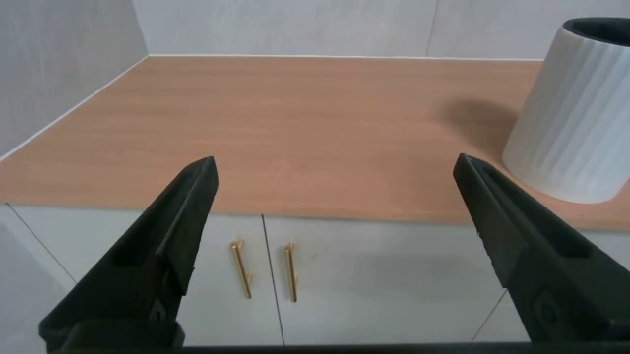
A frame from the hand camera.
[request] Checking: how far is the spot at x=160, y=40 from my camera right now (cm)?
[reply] 88.7 centimeters.
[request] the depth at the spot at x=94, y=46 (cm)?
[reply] 70.2 centimeters.
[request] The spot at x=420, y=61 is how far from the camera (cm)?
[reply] 85.7 centimeters.
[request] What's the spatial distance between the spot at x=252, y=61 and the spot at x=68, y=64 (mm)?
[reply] 405 millimeters.
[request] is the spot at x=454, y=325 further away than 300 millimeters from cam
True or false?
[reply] True.
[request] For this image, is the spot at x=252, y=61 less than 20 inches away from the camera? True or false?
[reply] False.
